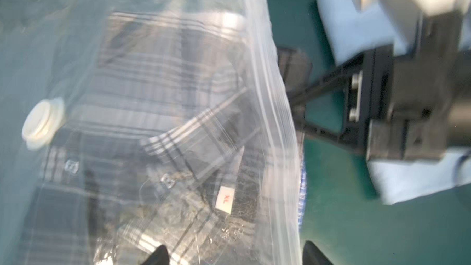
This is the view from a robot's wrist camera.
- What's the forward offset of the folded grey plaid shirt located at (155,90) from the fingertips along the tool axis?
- 13.6 cm
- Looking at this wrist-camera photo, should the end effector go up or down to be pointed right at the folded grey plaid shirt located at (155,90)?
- up
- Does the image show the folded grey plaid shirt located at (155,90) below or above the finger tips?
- above
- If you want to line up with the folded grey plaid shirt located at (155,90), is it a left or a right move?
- left
